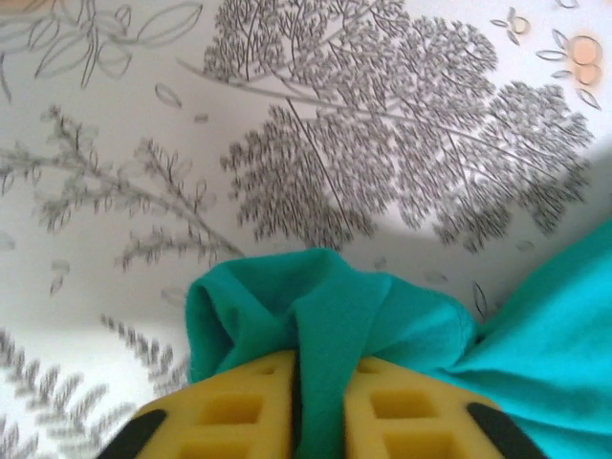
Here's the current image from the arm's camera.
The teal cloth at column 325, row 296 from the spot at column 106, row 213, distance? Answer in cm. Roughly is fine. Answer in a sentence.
In the real scene, the teal cloth at column 325, row 296 and the spot at column 106, row 213 are separated by 7 centimetres, point to point.

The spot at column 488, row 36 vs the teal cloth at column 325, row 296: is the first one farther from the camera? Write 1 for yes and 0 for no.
1

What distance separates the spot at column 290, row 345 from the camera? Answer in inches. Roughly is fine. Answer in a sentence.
In camera coordinates, the spot at column 290, row 345 has a depth of 4 inches.

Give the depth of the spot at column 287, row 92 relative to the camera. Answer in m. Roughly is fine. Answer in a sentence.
The spot at column 287, row 92 is at a depth of 0.11 metres.

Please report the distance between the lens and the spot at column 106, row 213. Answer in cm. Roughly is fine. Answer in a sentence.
The distance from the camera to the spot at column 106, row 213 is 11 centimetres.

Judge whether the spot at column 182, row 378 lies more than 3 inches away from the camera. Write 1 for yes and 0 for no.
1

